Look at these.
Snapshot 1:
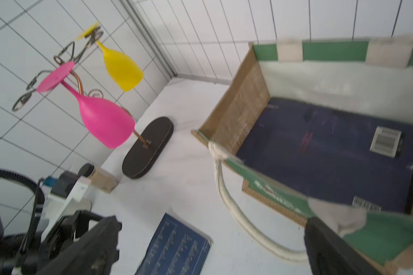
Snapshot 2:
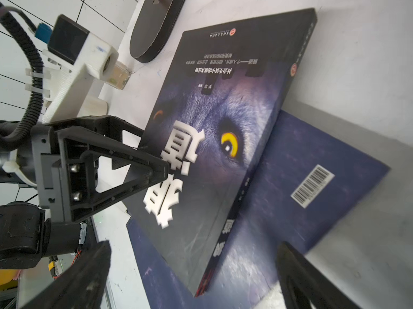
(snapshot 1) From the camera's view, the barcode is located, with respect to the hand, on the right.
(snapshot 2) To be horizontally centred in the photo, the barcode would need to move left.
